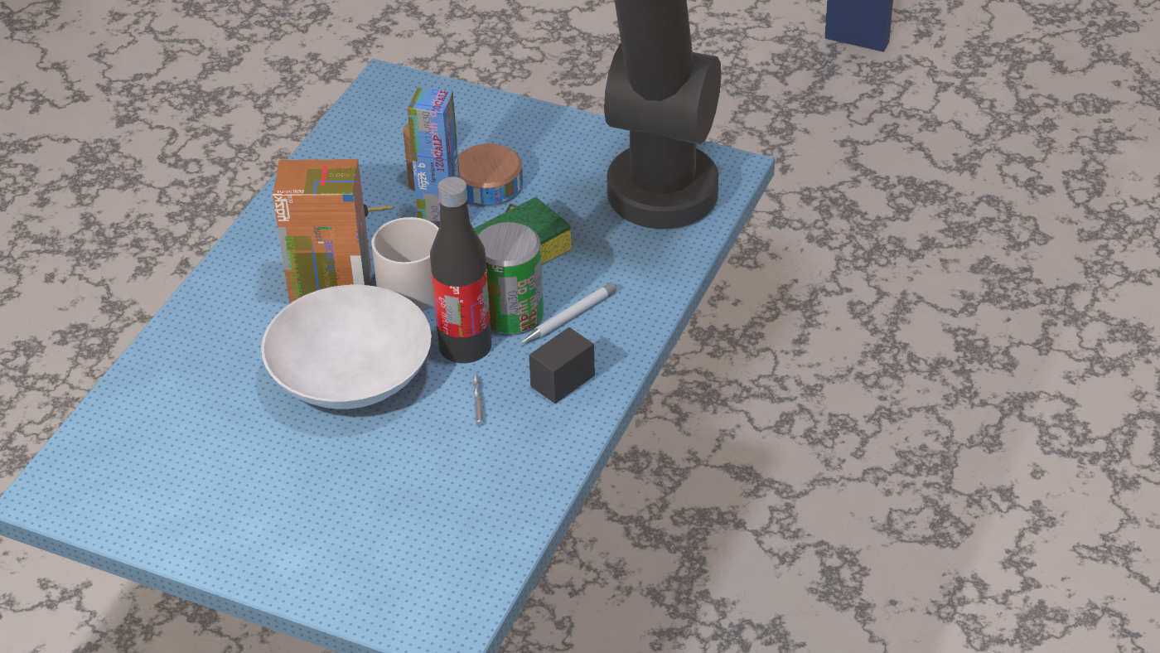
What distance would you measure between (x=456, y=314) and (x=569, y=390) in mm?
150

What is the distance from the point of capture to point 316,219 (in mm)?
2347

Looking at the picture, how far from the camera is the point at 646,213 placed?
2500 millimetres

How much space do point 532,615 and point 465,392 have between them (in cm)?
67.4

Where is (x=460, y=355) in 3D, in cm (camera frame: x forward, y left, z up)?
(234.8, 13.3, -3.2)

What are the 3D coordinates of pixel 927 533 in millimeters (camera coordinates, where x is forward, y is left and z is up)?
(3003, -494, -294)

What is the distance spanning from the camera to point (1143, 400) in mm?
3186

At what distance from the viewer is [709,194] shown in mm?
2513

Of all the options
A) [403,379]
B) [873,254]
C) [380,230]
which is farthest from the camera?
[873,254]

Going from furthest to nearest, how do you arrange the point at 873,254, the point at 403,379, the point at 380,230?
the point at 873,254 → the point at 380,230 → the point at 403,379

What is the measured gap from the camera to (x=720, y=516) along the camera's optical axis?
3.04m

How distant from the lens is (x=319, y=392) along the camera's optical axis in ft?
7.62

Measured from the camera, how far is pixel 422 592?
2116 mm

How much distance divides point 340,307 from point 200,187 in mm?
1300

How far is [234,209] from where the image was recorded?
3.56 m

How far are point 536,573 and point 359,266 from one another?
453mm

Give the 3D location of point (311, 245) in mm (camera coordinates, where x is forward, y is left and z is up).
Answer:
(2374, 302, 91)

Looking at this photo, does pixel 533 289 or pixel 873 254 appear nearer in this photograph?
pixel 533 289

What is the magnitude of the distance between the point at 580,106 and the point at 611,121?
131.1 centimetres

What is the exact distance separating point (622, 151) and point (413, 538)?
67.1 centimetres

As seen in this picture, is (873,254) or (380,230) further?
(873,254)

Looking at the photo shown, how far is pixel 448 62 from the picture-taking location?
3.86m
